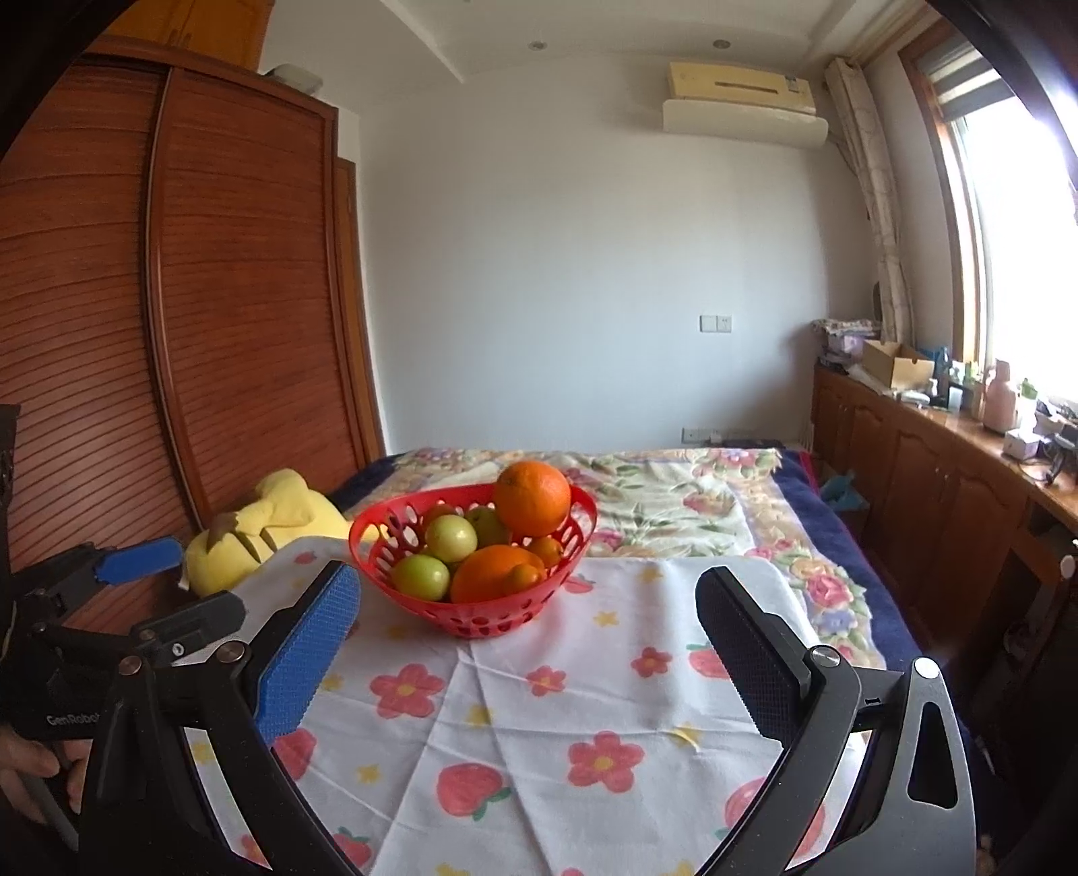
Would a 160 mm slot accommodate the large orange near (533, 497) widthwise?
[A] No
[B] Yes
B
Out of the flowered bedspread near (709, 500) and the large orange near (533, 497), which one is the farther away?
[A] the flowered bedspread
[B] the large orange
A
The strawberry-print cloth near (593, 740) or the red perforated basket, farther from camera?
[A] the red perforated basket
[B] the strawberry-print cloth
A
